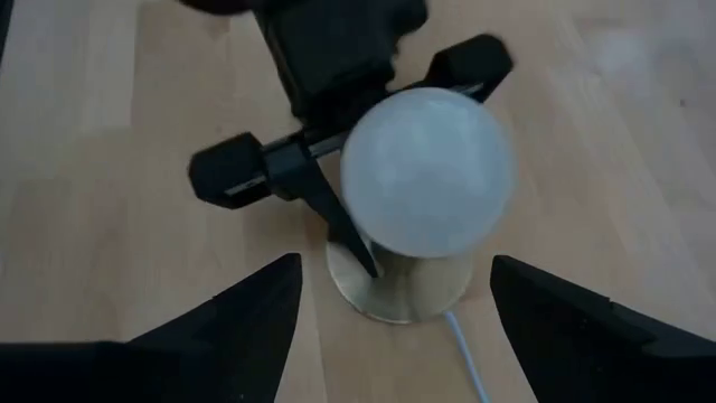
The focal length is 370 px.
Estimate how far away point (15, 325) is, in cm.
24.6
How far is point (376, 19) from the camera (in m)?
0.155
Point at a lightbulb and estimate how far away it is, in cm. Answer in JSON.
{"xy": [426, 160], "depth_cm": 12.5}
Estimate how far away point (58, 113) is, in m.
0.303
